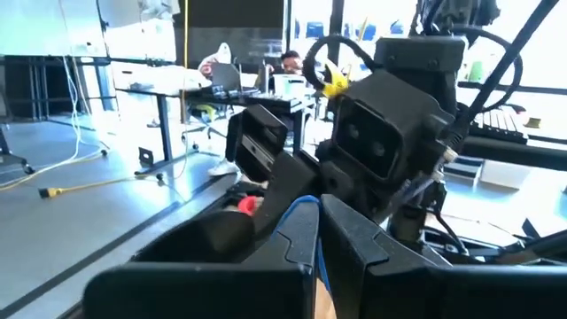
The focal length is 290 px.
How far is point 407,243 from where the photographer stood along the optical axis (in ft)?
1.684

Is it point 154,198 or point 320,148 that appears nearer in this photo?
point 320,148

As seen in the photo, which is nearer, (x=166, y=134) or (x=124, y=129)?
(x=166, y=134)

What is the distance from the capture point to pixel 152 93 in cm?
242.6

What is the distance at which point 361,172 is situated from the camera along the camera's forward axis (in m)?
0.176

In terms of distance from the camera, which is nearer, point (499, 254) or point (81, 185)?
point (499, 254)

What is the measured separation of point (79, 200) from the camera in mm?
2357

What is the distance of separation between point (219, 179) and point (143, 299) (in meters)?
2.977

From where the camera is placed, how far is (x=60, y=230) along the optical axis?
1961 millimetres

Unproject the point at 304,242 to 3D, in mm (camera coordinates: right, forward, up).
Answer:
(4, 69, -19)

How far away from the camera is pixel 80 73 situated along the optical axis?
430.5 cm

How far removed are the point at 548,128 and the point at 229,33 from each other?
347.0cm

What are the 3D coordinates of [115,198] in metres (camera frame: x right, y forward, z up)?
(-1.462, 2.442, -0.305)

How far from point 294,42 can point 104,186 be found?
254.4 cm

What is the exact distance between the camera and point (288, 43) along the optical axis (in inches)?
133.04

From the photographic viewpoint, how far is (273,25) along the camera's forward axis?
10.980 feet

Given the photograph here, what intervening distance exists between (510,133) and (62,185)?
322.5cm

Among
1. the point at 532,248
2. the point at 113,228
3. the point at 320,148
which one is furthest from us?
the point at 113,228

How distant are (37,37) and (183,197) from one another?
3334 mm

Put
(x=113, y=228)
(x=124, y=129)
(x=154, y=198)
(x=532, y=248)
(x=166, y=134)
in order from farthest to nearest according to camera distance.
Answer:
(x=124, y=129)
(x=166, y=134)
(x=154, y=198)
(x=113, y=228)
(x=532, y=248)

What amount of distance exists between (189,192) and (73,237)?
92.7cm

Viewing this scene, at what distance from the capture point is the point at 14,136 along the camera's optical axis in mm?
3702

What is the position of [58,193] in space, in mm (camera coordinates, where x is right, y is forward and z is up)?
(-1959, 2446, -269)
